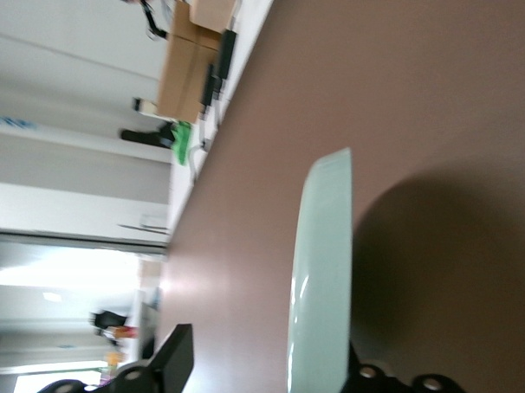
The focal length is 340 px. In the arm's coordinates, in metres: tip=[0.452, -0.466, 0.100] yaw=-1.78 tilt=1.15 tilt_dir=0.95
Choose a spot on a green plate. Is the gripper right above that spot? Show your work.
Green plate: at (320, 285)
Going straight down, the gripper lands at: (419, 329)
Error right in the image ≈ 0.048 m (measured in the arm's xy plane; from this camera angle, the point appears left of the landing spot)
Error up in the image ≈ 0.023 m
Image right, in the arm's axes = (cos(yaw), sin(yaw)) = (cos(-1.78), sin(-1.78)) = (-0.208, -0.978)
Image up, in the arm's axes = (-sin(yaw), cos(yaw)) = (0.978, -0.208)
Move = error right × image right + error up × image up = 0.048 × (-0.208, -0.978) + 0.023 × (0.978, -0.208) = (0.013, -0.052) m
Target = tip + move = (0.452, -0.466) + (0.013, -0.052) = (0.465, -0.518) m
Distance to move = √(0.013² + (-0.052)²) = 0.054 m
Lined up (within 0.02 m)? 0.054 ≥ 0.02, so no
